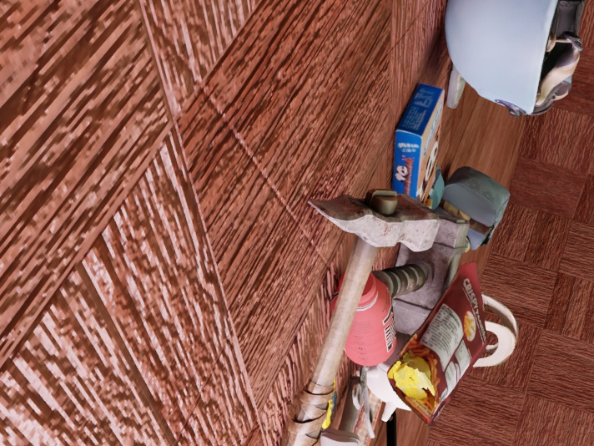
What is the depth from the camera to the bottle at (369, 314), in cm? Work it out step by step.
Edges: (384, 283), (359, 365)
Actual size across the view ≈ 8.8 cm
Apparent size = √((384 − 359)² + (365 − 283)²) = 86 px
Focal length ≈ 770 px
Depth = focal length × actual size ÷ apparent size = 770 × 8.8 ÷ 86 = 78.8 cm
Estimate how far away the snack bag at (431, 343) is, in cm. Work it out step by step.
Edges: (477, 269), (393, 390)
Actual size across the view ≈ 19.4 cm
Apparent size = √((477 − 393)² + (390 − 269)²) = 147 px
Depth = focal length × actual size ÷ apparent size = 770 × 19.4 ÷ 147 = 101.6 cm
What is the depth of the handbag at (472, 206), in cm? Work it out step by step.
Edges: (505, 187), (470, 248)
Actual size across the view ≈ 11.8 cm
Apparent size = √((505 − 470)² + (248 − 187)²) = 70 px
Depth = focal length × actual size ÷ apparent size = 770 × 11.8 ÷ 70 = 129.8 cm
